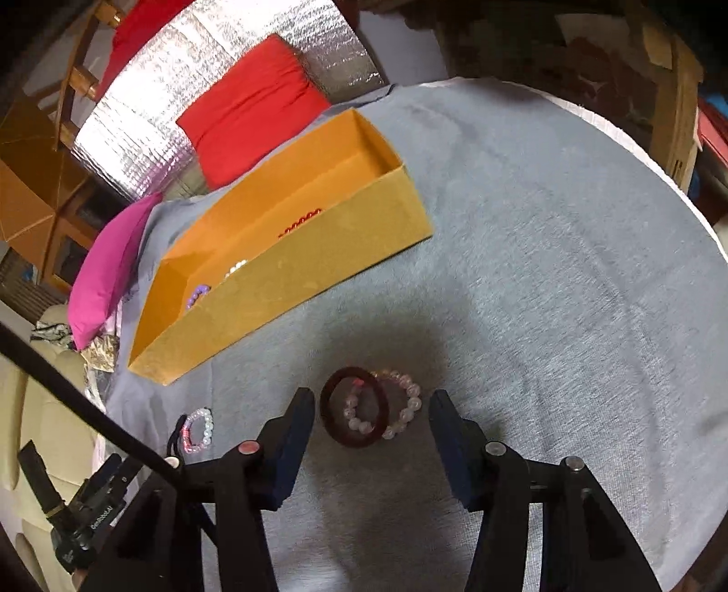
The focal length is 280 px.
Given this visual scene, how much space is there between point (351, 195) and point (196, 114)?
0.840 metres

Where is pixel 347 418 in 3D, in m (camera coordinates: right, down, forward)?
(-0.013, 0.059, 0.163)

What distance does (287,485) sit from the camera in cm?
7.0

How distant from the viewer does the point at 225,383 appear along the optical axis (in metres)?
0.230

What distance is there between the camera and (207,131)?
568 millimetres

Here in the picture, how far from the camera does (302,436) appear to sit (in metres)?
0.091

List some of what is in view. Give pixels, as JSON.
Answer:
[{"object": "pale pink bead bracelet", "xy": [401, 405]}, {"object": "dark red bangle", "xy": [356, 408]}]

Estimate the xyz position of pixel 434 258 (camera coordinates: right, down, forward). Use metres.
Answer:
(0.046, -0.044, 0.189)

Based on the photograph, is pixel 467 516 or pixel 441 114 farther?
pixel 441 114

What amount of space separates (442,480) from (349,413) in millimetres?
69

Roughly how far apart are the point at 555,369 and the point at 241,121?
82.0 centimetres

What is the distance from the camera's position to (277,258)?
0.583 feet

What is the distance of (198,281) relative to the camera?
363 millimetres

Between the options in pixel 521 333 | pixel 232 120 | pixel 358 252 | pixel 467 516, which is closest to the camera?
pixel 467 516

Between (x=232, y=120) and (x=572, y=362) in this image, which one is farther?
(x=232, y=120)

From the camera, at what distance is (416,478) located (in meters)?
0.132

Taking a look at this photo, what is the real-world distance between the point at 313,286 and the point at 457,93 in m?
0.348

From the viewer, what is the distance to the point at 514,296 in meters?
0.151
